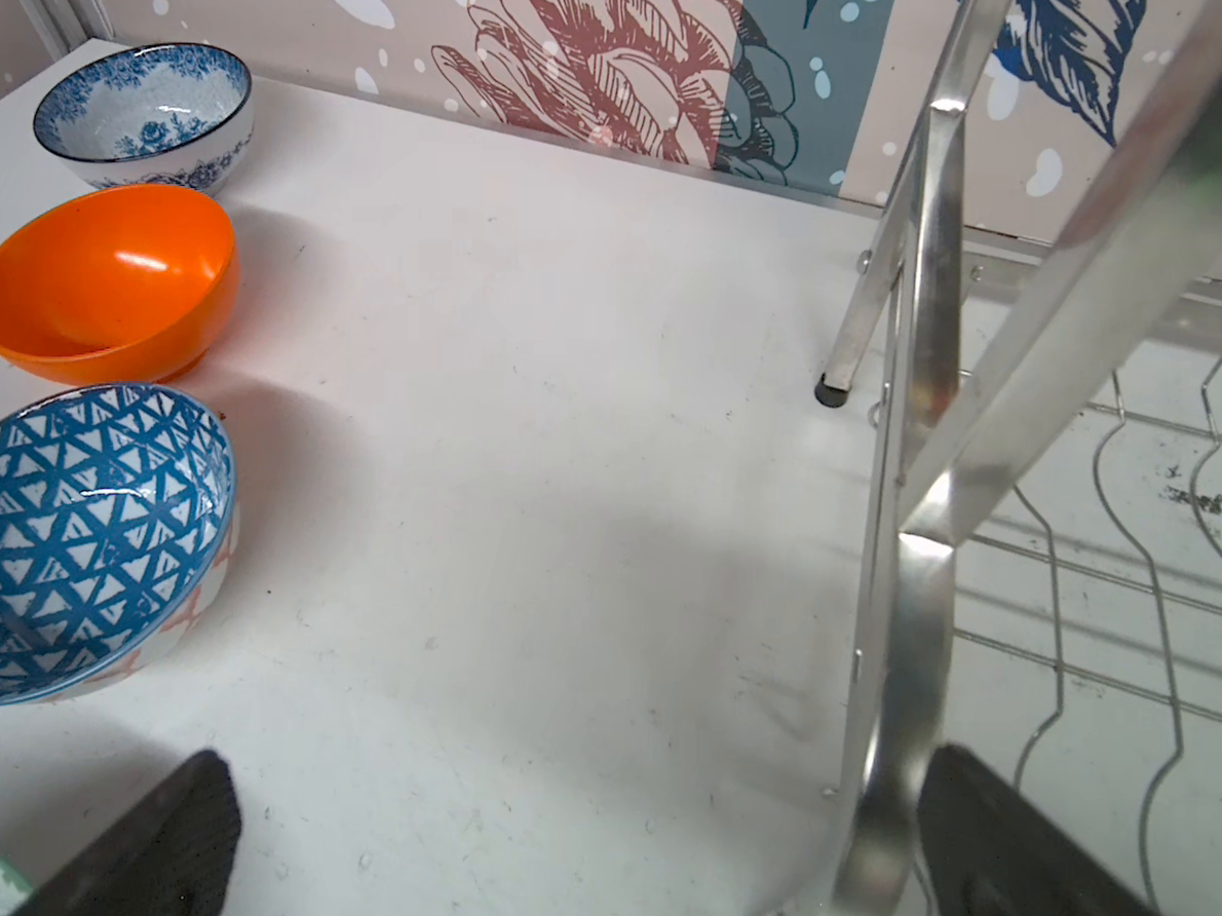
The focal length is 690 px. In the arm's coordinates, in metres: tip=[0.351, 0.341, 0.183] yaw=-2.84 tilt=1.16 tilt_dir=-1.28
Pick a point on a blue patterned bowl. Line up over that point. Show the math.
Blue patterned bowl: at (60, 546)
Where the gripper would land: (564, 907)
Error right in the picture ≈ -0.207 m
Error up in the picture ≈ 0.113 m
Picture right, in the arm's axes = (cos(yaw), sin(yaw)) = (cos(-2.84), sin(-2.84)) = (-0.955, -0.297)
Picture up, in the arm's axes = (-sin(yaw), cos(yaw)) = (0.297, -0.955)
Move = error right × picture right + error up × picture up = -0.207 × (-0.955, -0.297) + 0.113 × (0.297, -0.955) = (0.231, -0.046) m
Target = tip + move = (0.351, 0.341) + (0.231, -0.046) = (0.582, 0.295) m
Distance to move = √(0.231² + (-0.046)²) = 0.236 m
Lined up already (within 0.02 m)? 0.236 ≥ 0.02, so no
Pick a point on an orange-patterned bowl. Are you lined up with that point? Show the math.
Orange-patterned bowl: at (107, 290)
Where the gripper would land: (564, 907)
Error right in the picture ≈ -0.237 m
Error up in the picture ≈ 0.242 m
Picture right, in the arm's axes = (cos(yaw), sin(yaw)) = (cos(-2.84), sin(-2.84)) = (-0.955, -0.297)
Picture up, in the arm's axes = (-sin(yaw), cos(yaw)) = (0.297, -0.955)
Move = error right × picture right + error up × picture up = -0.237 × (-0.955, -0.297) + 0.242 × (0.297, -0.955) = (0.298, -0.161) m
Target = tip + move = (0.351, 0.341) + (0.298, -0.161) = (0.649, 0.180) m
Distance to move = √(0.298² + (-0.161)²) = 0.339 m
Lined up (within 0.02 m)? 0.339 ≥ 0.02, so no
